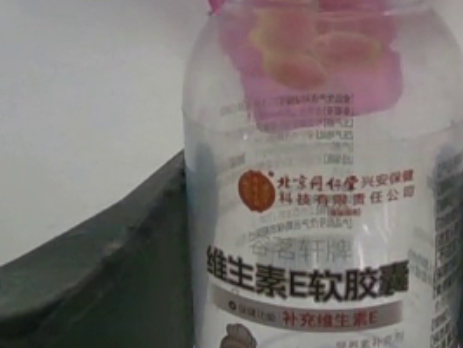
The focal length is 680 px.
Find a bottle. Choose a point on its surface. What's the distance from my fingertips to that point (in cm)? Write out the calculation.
Where the fingertips would meet: at (328, 156), depth ≈ 14.9 cm
Bottle: at (326, 79), depth ≈ 10.3 cm
Ahead = object depth - fingertip depth = 10.3 - 14.9 = -4.6 cm
Right of the fingertips ≈ 0.0 cm
Down from the fingertips ≈ -1.7 cm
Distance = √(ahead² + right² + down²) = √((-4.6)² + 0.0² + (-1.7)²) = 4.9 cm
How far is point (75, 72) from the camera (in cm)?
17.6
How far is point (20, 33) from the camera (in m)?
0.16
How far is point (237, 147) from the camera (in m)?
0.11
